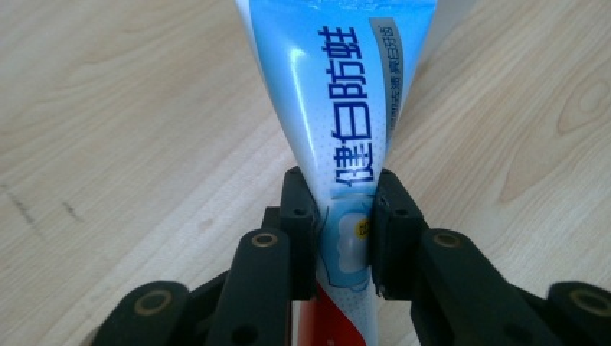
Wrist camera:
### the point at (62, 127) further than 8 cm from cam
Answer yes or no.
Yes.

### depth from camera for the point at (477, 289)
Report lengths in cm. Just the number.
5.6

### How much distance separates the camera from the point at (49, 182)? Report lengths in cm. Just the number.
18.3

### Say the depth of the point at (430, 306). Report lengths in cm. Just the number.
6.9

### Say how far the point at (477, 289) is from the point at (322, 45). Report lengths in cm. Just the number.
6.4

### Could you check if the point at (322, 45) is closer to the camera than 20 cm? Answer yes or no.
Yes.

### Can you tell if the point at (477, 178) is more than 30 cm away from the camera? Answer yes or no.
No.

